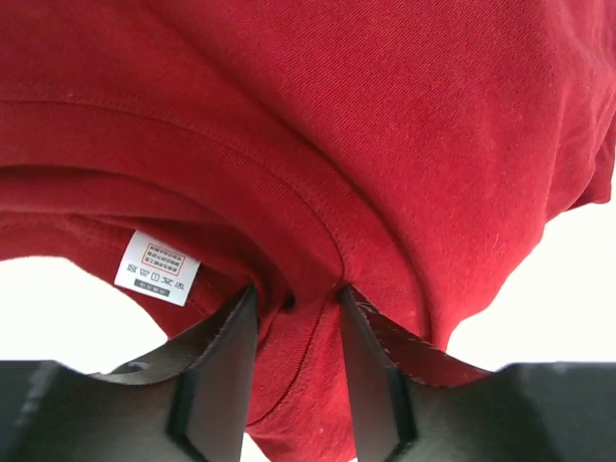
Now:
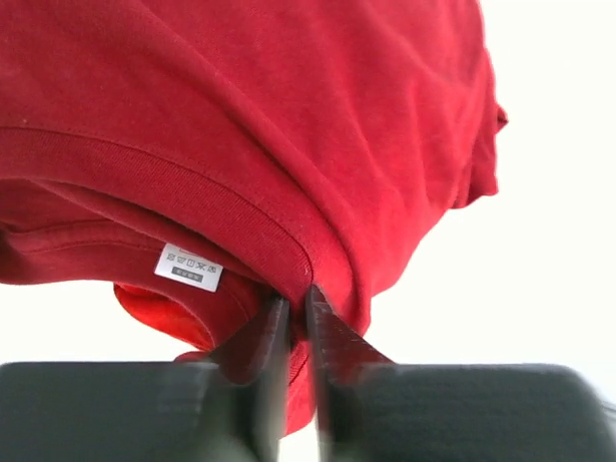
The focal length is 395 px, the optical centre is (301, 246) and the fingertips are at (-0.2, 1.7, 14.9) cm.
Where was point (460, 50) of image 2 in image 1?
[603, 19]
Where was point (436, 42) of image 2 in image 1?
[589, 9]
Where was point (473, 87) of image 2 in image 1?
out of view
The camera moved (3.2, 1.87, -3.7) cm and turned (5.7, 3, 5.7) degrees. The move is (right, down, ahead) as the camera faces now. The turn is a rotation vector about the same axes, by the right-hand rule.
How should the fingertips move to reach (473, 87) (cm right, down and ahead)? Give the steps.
In image 1: out of view, so can't triangulate
Depth ≈ 24.9 cm
Right of the camera ≈ 11.0 cm
Down from the camera ≈ -10.2 cm
From the fingertips = (right, down, depth) - fingertips = (11.0, -10.2, 24.9) - (-0.2, 1.7, 14.9) = (11.2, -11.9, 10.0) cm
Would the fingertips close on that exact spot? no
